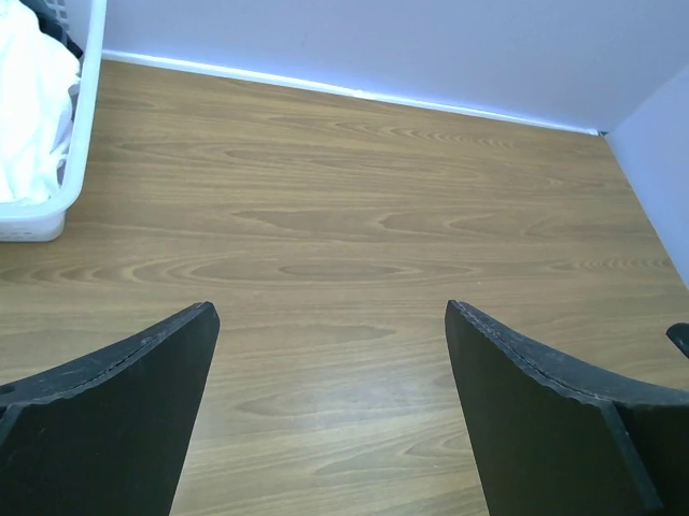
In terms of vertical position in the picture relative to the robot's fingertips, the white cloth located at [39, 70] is further up.
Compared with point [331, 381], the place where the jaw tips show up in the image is higher.
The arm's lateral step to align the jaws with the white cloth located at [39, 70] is 28.3cm left.
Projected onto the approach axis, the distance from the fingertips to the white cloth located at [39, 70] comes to 30.8cm.
